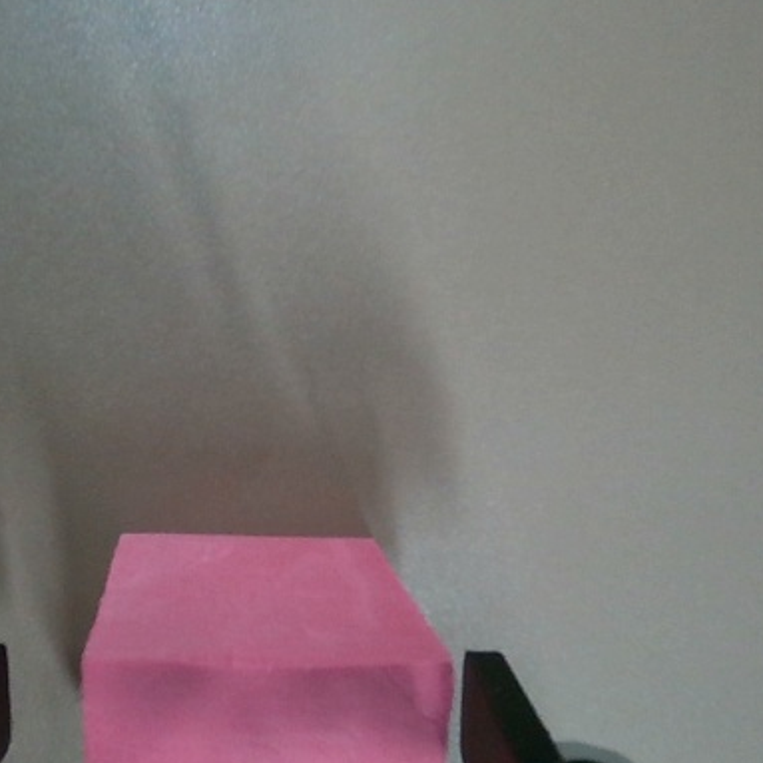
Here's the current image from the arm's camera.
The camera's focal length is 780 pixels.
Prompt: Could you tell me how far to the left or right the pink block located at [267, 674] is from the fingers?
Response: Right by 0.3 in.

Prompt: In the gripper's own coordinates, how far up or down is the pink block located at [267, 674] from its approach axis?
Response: Up by 0.9 in.

